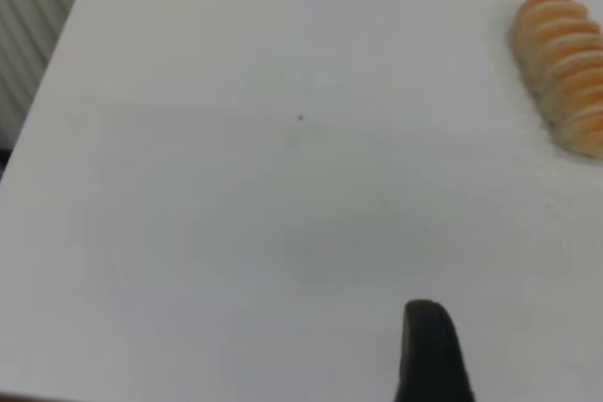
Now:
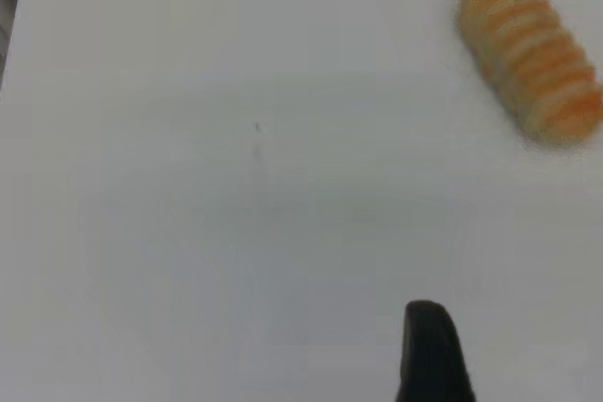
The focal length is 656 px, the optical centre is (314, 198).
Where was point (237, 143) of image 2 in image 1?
[283, 111]
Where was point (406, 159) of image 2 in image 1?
[442, 150]
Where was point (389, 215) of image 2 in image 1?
[418, 198]
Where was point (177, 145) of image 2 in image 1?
[228, 104]
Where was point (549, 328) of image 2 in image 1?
[556, 325]
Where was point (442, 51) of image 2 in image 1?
[490, 59]
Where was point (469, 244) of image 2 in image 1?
[490, 237]
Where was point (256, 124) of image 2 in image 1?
[304, 96]
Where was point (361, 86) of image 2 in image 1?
[409, 78]
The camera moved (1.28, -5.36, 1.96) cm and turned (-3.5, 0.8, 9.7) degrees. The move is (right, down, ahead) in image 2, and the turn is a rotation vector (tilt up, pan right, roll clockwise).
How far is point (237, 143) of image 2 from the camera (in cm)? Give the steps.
Match in image 1: (283, 111)
Lens distortion: small
Corrected for the turn = (283, 111) rotated by (3.5, -0.8, -9.7) degrees = (256, 77)
Shift in y = 77 - 143 = -66 px
Pixels from centre = 77 - 198 = -121 px
Depth = (focal length · move down - pixels from centre · move ahead) / shift = (656 · (-5.36) - (-121) · 1.96) / (-66) = (-3516.16 - (-237.16)) / (-66) = -3279 / (-66) = 49.7 cm
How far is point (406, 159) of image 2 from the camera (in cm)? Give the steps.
Match in image 1: (442, 150)
Lens distortion: small
Corrected for the turn = (442, 150) rotated by (3.5, -0.8, -9.7) degrees = (420, 90)
Shift in y = 90 - 159 = -69 px
Pixels from centre = 90 - 198 = -108 px
Depth = (focal length · move down - pixels from centre · move ahead) / shift = (656 · (-5.36) - (-108) · 1.96) / (-69) = (-3516.16 - (-211.68)) / (-69) = -3304.48 / (-69) = 47.9 cm
